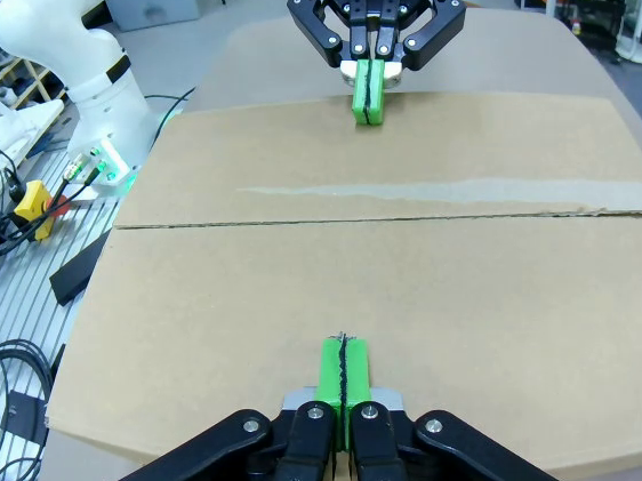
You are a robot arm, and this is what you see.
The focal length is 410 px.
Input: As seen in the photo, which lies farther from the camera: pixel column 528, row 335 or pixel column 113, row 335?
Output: pixel column 113, row 335
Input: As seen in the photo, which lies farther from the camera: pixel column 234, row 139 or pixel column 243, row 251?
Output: pixel column 234, row 139
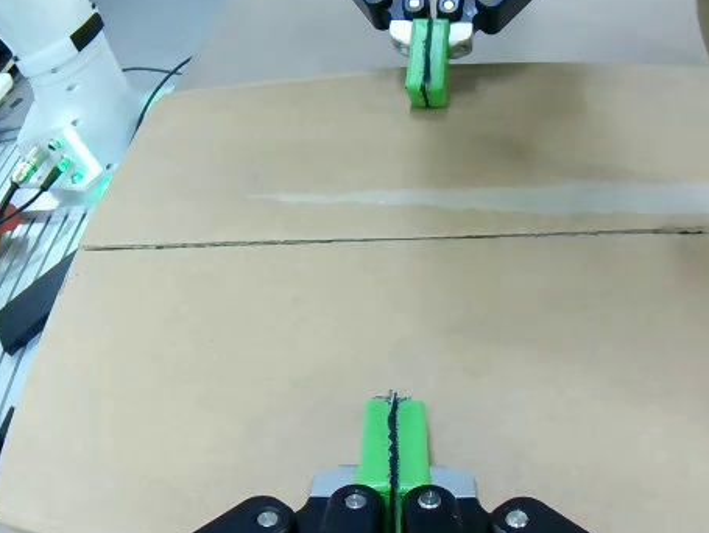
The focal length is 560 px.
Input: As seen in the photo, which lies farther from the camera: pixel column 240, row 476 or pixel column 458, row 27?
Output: pixel column 458, row 27
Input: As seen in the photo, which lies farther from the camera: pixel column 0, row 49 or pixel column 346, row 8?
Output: pixel column 0, row 49
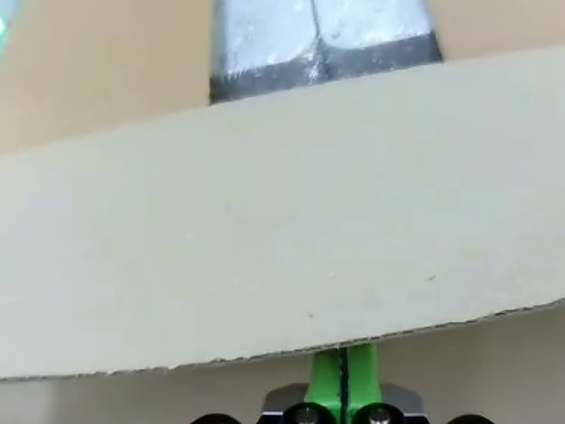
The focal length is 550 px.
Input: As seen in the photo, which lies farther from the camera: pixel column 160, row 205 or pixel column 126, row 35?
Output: pixel column 126, row 35
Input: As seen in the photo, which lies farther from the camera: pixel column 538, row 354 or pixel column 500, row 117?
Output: pixel column 538, row 354
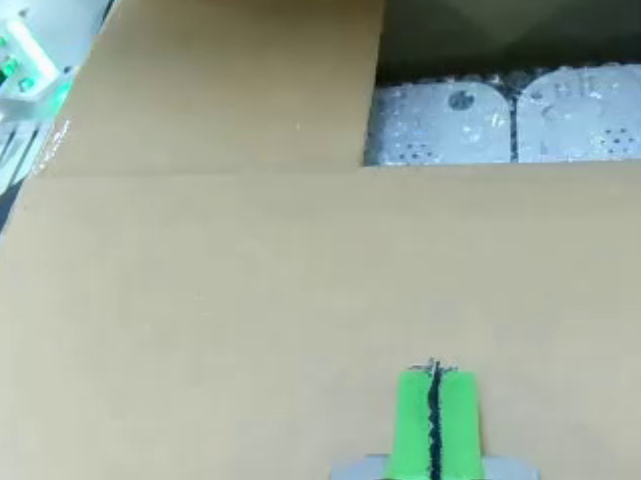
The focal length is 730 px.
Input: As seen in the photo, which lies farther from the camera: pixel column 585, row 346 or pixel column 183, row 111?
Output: pixel column 183, row 111
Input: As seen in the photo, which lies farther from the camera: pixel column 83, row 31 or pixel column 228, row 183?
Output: pixel column 83, row 31
